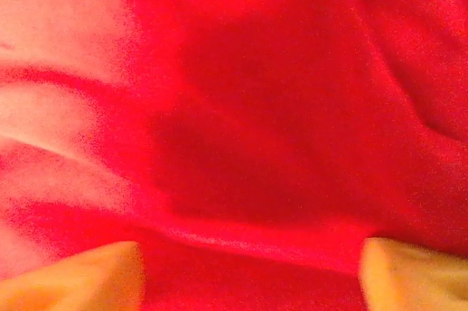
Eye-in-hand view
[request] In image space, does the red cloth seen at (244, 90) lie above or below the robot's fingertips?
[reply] above
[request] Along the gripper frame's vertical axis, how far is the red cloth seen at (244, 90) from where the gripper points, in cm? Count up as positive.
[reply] 4
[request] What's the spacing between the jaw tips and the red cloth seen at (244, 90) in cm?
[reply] 5
